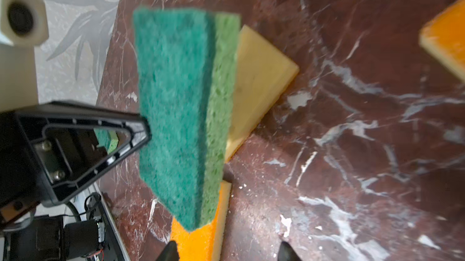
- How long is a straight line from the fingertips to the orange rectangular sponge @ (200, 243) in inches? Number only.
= 5.7
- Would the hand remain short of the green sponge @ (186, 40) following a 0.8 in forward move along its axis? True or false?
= True
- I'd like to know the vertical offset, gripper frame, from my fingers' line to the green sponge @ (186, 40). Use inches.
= 3.1 up
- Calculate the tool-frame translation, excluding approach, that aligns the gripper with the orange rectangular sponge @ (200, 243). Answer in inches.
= 0.9 to the left, 4.5 down
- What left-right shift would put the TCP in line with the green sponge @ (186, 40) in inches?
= 0.7 to the left
